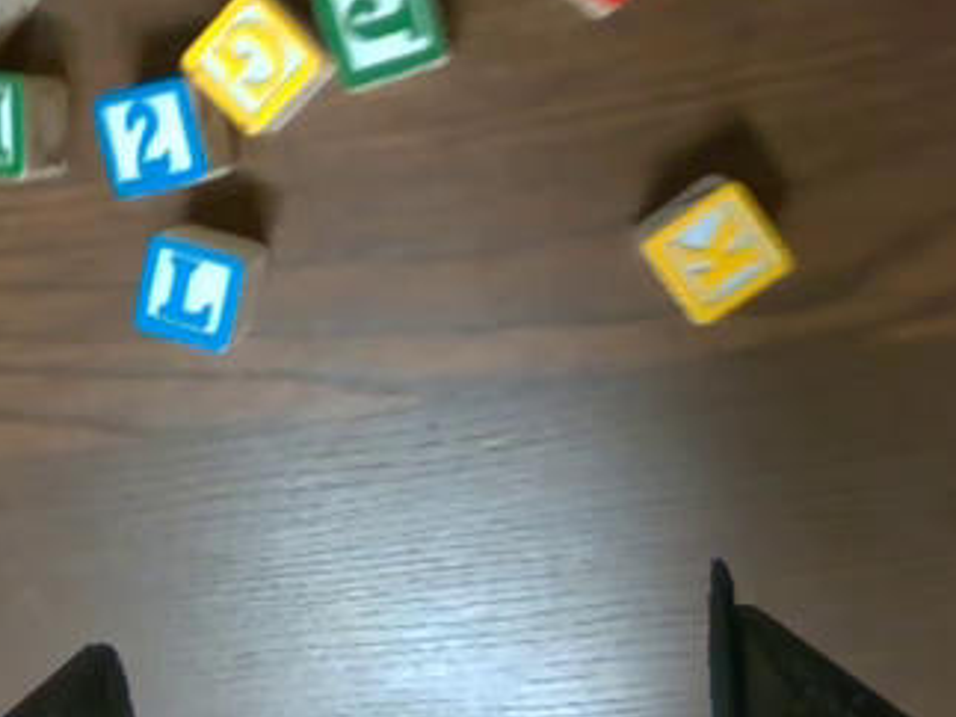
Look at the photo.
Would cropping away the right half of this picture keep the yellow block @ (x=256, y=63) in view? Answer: yes
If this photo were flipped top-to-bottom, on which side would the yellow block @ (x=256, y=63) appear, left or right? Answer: left
